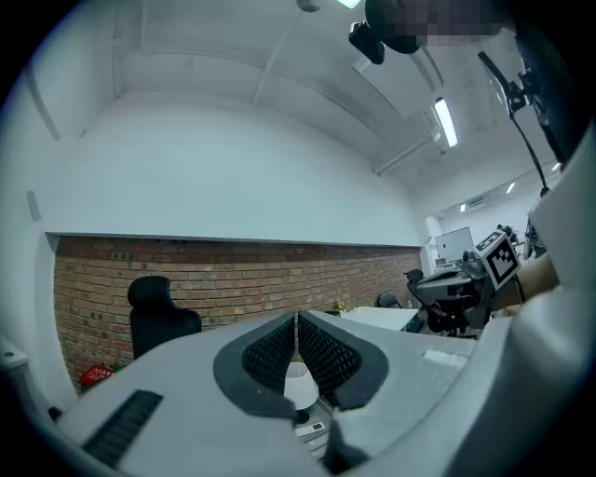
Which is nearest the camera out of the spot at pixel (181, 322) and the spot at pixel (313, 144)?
That would be the spot at pixel (181, 322).
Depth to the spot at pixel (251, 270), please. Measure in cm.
Roughly 98.6 centimetres from the viewpoint.
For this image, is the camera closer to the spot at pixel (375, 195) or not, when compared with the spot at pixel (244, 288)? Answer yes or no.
No.
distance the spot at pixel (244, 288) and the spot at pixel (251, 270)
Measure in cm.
I'd say 13.6 centimetres.
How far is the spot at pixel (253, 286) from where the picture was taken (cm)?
It's 96.0 centimetres away.
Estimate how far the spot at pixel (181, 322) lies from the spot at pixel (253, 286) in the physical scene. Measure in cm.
Around 51.4 centimetres.
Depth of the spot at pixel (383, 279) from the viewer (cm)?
I'd estimate 171.4 centimetres.
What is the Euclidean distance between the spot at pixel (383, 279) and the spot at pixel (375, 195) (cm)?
Roughly 125.5 centimetres.
